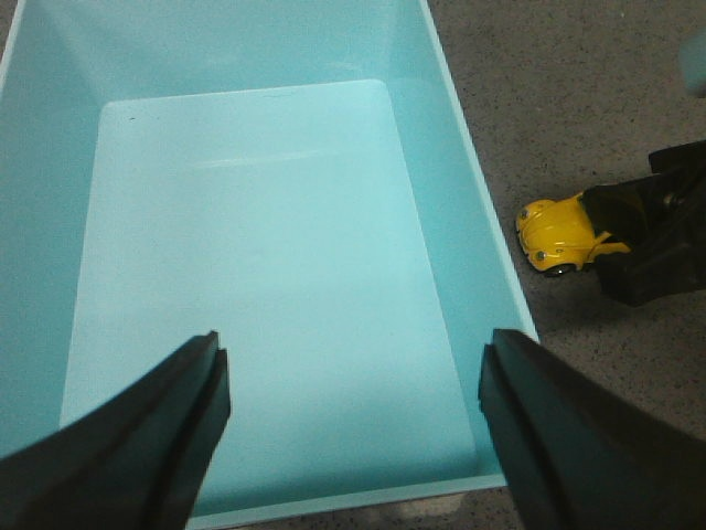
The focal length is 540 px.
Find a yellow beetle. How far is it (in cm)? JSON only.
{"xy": [559, 240], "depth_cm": 32.5}
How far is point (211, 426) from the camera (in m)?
0.107
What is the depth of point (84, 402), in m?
0.295
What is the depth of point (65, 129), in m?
0.343
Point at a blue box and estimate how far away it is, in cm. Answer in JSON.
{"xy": [248, 170], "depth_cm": 37.7}
